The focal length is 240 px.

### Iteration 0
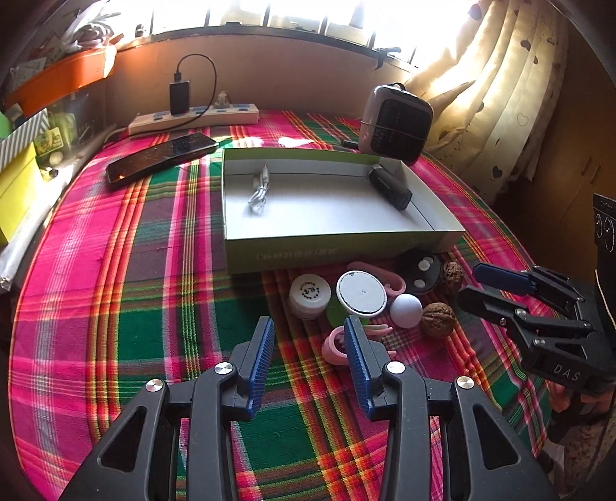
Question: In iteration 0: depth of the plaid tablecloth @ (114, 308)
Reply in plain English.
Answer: The camera is 12.8 cm from the plaid tablecloth @ (114, 308).

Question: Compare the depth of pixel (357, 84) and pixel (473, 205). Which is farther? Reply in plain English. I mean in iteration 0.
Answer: Pixel (357, 84) is the more distant one.


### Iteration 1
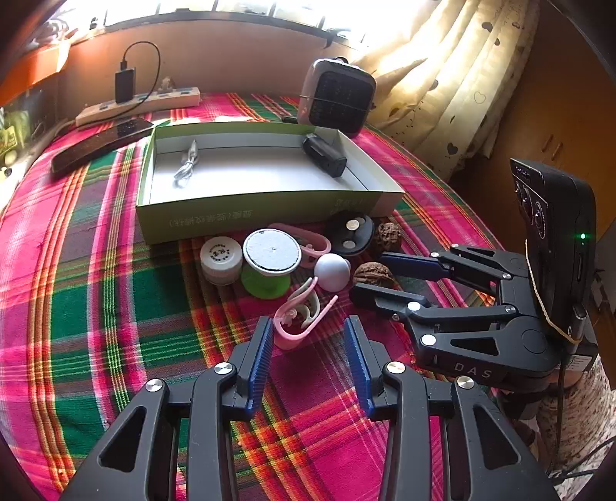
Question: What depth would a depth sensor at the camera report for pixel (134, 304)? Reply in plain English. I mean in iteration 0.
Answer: Its depth is about 13.5 cm.

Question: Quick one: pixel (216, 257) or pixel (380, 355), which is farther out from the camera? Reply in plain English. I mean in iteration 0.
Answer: pixel (216, 257)

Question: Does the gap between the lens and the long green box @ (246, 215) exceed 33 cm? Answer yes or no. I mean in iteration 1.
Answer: no

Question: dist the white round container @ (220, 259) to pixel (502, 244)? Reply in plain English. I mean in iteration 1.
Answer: About 110.6 cm.

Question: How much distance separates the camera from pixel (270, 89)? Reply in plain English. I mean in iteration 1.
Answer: About 48.9 cm from the camera.

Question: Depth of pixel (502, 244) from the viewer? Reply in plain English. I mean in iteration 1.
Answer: Close to 77.5 cm.

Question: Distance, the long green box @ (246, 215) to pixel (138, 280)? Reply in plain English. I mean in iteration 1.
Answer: About 8.9 cm.

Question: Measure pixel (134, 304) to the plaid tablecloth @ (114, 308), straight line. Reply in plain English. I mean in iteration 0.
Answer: Estimated: 1.8 cm.

